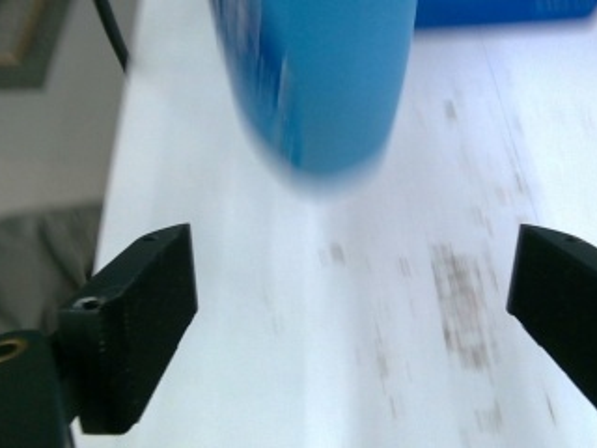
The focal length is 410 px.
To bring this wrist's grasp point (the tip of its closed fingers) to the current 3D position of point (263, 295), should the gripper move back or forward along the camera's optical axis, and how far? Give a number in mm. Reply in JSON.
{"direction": "forward", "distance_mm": 149}

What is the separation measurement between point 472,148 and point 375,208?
0.285 feet

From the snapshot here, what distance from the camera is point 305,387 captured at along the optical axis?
237mm

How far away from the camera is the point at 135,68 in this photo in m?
0.349

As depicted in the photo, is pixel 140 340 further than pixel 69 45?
No

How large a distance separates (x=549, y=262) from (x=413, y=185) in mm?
203

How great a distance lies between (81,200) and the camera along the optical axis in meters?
1.064

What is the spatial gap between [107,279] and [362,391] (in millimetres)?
195

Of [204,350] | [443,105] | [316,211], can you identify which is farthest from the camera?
[443,105]

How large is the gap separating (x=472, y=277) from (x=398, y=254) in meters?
0.049

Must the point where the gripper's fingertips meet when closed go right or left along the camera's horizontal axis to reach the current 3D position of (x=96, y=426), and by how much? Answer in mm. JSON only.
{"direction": "left", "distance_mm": 48}

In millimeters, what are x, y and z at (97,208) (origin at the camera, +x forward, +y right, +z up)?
(444, -215, 17)

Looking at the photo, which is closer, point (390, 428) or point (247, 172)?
point (390, 428)

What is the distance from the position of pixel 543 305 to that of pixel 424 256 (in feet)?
0.582

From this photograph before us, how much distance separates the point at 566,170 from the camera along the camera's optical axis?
27.6 cm

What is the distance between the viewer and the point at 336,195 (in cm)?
28.4

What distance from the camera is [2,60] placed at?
1246mm

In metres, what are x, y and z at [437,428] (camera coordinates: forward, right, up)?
(0.222, 0.077, -0.114)

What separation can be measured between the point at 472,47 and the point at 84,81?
120.5 cm

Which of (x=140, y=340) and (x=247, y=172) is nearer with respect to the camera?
(x=140, y=340)

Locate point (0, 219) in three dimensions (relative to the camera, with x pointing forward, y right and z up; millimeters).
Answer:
(428, -307, 5)

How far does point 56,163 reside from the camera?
3.652 feet

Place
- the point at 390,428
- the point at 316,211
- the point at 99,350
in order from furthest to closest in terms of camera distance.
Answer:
the point at 316,211 → the point at 390,428 → the point at 99,350

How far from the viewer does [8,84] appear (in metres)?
1.231

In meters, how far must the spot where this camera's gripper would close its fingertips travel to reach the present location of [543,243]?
0.048

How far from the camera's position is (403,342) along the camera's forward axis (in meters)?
0.242

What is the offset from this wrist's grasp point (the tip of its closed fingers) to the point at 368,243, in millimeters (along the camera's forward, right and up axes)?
(156, 33, -7)
